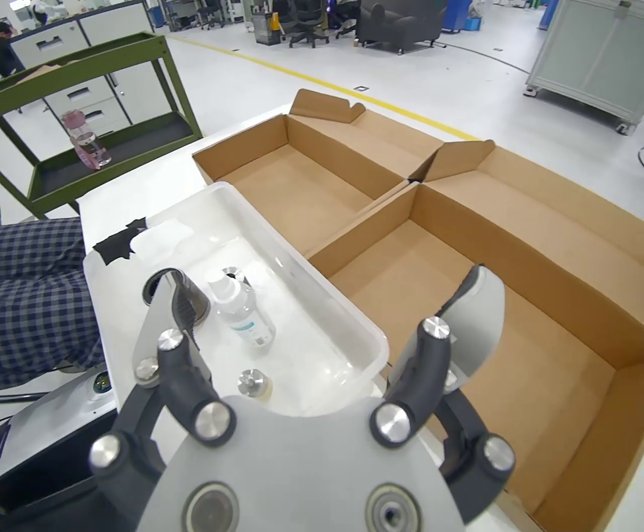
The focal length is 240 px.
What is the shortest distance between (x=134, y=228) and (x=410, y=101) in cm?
217.8

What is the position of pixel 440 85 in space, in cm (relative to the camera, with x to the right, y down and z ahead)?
(110.6, -146.9, 196.4)

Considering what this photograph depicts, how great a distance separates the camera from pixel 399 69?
2.246 metres

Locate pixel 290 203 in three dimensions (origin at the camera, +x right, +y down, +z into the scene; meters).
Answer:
(-0.041, -0.091, 0.423)

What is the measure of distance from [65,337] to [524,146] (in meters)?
2.185

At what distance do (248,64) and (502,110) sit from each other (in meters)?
2.699

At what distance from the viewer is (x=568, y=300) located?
242mm

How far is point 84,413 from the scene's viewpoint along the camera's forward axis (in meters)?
0.445

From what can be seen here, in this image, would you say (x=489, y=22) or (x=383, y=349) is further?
(x=489, y=22)

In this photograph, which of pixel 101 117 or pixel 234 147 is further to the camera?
pixel 101 117

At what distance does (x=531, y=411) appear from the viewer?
218 mm

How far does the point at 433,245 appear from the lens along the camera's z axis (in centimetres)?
34.4

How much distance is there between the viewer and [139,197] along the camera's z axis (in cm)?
47.9

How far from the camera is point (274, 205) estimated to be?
42.5 centimetres

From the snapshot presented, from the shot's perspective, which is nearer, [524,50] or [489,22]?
[524,50]

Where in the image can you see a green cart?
(177, 87)

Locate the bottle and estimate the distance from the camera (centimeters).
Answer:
[242,307], 21.3 centimeters

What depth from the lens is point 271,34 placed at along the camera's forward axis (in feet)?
10.503

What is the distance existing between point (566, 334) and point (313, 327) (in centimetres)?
30.1
